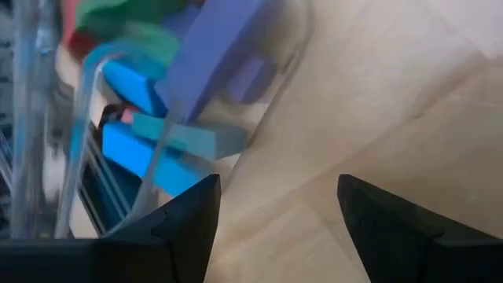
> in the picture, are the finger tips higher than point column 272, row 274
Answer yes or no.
Yes.
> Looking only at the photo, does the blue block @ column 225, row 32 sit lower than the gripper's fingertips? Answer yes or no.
No.
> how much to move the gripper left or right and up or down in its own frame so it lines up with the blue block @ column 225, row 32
2.3 centimeters left, 6.3 centimeters up.
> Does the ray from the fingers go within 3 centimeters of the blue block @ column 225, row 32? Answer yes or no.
No.
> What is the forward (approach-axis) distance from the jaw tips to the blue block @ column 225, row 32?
2.6 centimeters.
